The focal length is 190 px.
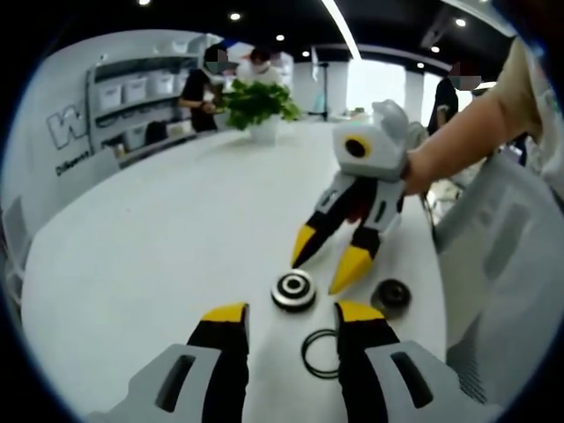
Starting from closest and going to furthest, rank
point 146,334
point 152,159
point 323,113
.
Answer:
1. point 146,334
2. point 152,159
3. point 323,113

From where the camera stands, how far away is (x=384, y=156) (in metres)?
0.155

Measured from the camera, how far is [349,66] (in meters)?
3.666

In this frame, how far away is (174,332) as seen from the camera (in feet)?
0.433

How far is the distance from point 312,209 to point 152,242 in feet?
0.895

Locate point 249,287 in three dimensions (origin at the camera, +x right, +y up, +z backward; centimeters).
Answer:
(-4.1, -7.4, -18.6)

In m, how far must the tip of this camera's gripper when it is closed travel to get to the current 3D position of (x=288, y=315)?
0.055

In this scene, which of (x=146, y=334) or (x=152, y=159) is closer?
(x=146, y=334)

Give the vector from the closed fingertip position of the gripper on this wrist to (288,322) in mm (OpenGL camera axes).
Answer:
(-3, -38, -37)

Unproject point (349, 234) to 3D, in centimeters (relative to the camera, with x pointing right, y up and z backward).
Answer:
(8.7, -2.5, -25.7)

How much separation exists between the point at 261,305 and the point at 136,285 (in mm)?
169

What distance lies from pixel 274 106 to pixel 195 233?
2.069 ft

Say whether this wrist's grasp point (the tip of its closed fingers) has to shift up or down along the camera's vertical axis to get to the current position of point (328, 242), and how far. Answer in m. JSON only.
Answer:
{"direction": "up", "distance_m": 0.025}

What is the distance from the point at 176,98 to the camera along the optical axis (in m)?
1.712

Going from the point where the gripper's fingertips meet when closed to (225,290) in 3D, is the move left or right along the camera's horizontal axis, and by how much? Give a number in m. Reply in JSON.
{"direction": "left", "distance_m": 0.071}

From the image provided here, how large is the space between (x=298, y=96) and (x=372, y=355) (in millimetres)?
5451

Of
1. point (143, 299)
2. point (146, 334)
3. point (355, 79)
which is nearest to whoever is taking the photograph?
point (146, 334)

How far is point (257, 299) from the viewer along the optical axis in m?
0.174

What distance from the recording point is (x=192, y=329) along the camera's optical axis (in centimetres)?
13.9

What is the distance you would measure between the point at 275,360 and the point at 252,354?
2.0cm

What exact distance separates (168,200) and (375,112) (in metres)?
0.411

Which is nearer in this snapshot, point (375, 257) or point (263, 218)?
point (375, 257)

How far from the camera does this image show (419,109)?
11.380 feet

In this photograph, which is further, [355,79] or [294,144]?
[355,79]

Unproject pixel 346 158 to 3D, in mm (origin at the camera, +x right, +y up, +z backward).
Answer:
(60, 61, -182)

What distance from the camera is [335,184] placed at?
0.218 metres

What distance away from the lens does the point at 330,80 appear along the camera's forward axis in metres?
4.087
